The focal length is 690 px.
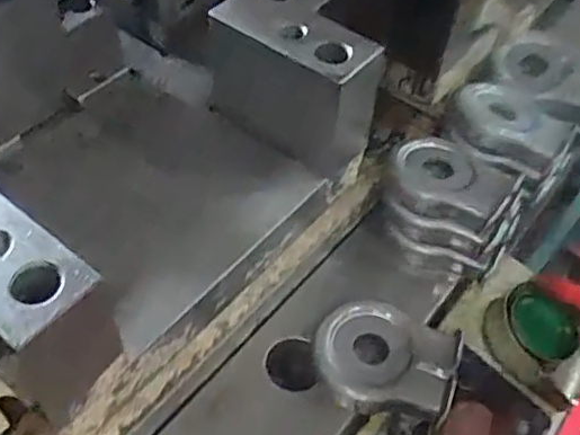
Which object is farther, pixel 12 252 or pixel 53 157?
pixel 53 157

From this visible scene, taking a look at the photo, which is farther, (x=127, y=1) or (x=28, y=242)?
(x=127, y=1)

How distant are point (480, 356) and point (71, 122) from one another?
41.7 cm

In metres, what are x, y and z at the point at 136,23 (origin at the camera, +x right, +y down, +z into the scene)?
(-0.146, -0.185, 0.648)

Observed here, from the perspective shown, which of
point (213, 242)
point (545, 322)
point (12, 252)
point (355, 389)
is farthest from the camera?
point (545, 322)

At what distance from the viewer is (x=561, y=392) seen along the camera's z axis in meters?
0.606

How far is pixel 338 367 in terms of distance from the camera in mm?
573

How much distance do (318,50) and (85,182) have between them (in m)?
0.204

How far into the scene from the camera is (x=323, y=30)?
0.520m

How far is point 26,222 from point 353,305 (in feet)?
0.991

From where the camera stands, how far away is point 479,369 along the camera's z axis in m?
0.616

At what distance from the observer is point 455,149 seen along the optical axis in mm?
675

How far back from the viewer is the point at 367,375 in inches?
22.48

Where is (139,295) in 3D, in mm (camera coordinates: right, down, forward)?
(-105, 54, 476)

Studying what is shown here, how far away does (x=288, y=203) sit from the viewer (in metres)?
0.538

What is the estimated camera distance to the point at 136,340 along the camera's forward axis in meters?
0.464

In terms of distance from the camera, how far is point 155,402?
545mm

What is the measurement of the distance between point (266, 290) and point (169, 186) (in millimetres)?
132

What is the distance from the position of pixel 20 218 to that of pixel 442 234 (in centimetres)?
38.3

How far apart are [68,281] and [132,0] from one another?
1.185ft

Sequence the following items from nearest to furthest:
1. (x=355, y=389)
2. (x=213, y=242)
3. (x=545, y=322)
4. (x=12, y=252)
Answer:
1. (x=12, y=252)
2. (x=213, y=242)
3. (x=355, y=389)
4. (x=545, y=322)

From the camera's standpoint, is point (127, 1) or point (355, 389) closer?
point (355, 389)

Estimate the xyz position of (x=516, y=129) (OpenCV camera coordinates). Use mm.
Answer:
(225, -88, 681)
